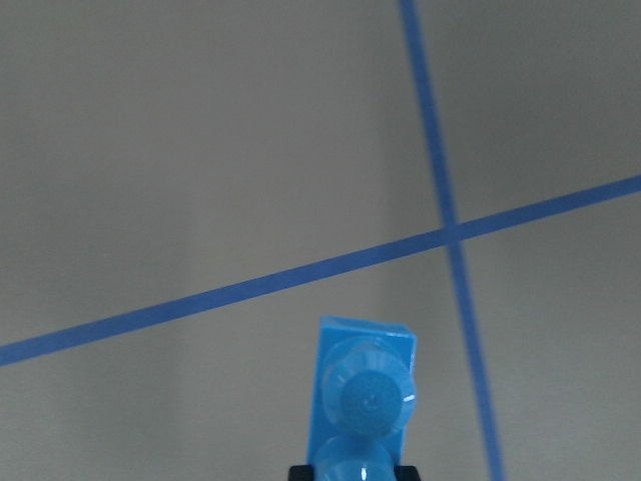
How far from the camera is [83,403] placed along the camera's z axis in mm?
255

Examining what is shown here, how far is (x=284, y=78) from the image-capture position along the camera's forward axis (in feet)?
0.895

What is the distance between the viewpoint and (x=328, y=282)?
0.932ft

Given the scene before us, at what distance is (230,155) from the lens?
268 millimetres

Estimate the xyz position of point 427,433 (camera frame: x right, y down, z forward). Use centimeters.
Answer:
(6.9, 12.4, 30.3)

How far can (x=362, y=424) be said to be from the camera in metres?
0.139

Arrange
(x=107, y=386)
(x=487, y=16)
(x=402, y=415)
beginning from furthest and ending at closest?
(x=487, y=16)
(x=107, y=386)
(x=402, y=415)

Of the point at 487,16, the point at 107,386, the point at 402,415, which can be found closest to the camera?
the point at 402,415

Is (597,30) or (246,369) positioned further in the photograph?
(597,30)

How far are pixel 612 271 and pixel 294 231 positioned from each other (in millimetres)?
230

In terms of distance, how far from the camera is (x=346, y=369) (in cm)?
14.1

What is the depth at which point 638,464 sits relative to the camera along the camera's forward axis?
0.345 meters

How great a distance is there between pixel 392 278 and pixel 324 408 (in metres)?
0.155

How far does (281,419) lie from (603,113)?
29.7 centimetres

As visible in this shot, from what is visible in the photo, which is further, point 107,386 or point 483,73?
point 483,73

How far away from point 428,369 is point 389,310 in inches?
1.88

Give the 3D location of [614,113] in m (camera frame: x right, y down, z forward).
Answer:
(0.205, -0.090, 0.324)

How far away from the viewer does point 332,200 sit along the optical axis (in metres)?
0.283

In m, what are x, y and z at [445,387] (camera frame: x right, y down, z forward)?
(0.081, 0.094, 0.304)

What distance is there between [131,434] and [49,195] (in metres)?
0.139

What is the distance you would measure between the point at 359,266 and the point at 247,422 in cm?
11.5

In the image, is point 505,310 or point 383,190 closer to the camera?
point 383,190

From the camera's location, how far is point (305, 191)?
27.9 cm
